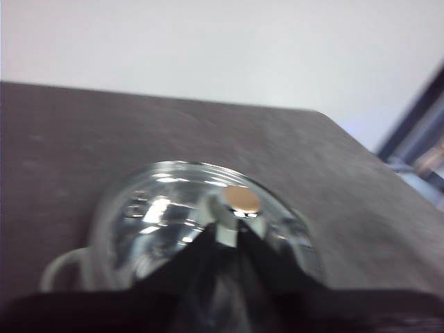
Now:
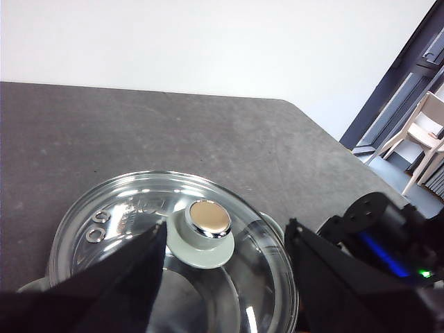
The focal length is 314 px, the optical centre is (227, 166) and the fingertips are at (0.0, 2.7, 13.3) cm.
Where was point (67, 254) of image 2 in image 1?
[108, 227]
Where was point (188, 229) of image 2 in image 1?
[221, 210]
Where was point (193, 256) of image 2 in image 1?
[224, 235]
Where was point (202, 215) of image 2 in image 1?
[235, 197]
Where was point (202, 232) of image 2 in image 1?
[234, 212]
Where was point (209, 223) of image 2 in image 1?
[241, 205]
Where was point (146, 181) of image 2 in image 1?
[180, 170]
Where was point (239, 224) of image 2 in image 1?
[267, 216]
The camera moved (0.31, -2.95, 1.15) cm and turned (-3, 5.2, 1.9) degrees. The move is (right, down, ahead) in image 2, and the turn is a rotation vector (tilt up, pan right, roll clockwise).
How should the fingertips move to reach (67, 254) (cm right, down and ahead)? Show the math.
In image 1: (108, 227)
Lens distortion: small
With the camera's turn undone = (108, 227) rotated by (3, -5.2, -1.9) degrees = (77, 217)
Shift in y = 217 − 254 = -37 px
Pixels from centre = 217 − 166 = 51 px
Depth = (focal length × move down − pixels from centre × move ahead) ÷ shift = (314 × (-2.95) − 51 × 1.15) ÷ (-37) = (-926.3 − 58.65) ÷ (-37) = -984.95 ÷ (-37) = 26.6 cm
Right of the camera ≈ -13.4 cm
Down from the camera ≈ 7.3 cm
From the fingertips = (right, down, depth) − fingertips = (-13.4, 7.3, 26.6) − (0.0, 2.7, 13.3) = (-13.4, 4.6, 13.3) cm
Would closing now pinch that exact spot? no
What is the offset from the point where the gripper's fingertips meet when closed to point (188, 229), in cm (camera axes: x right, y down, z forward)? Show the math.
In image 1: (221, 210)
Lens distortion: small
With the camera's turn undone = (221, 210) rotated by (3, -5.2, -1.9) degrees = (194, 194)
Shift in y = 194 − 229 = -35 px
Pixels from centre = 194 − 166 = 28 px
Depth = (focal length × move down − pixels from centre × move ahead) ÷ shift = (314 × (-2.95) − 28 × 1.15) ÷ (-35) = (-926.3 − 32.2) ÷ (-35) = -958.5 ÷ (-35) = 27.4 cm
Right of the camera = (x − centre x) × depth ÷ focal length = (188 − 227) × 27.4 ÷ 314 = -3.4 cm
Down from the camera = (y − centre y) × depth ÷ focal length = (229 − 166) × 27.4 ÷ 314 = 5.5 cm
From the fingertips = (right, down, depth) − fingertips = (-3.4, 5.5, 27.4) − (0.0, 2.7, 13.3) = (-3.4, 2.8, 14.1) cm
Would closing now pinch that exact spot? no
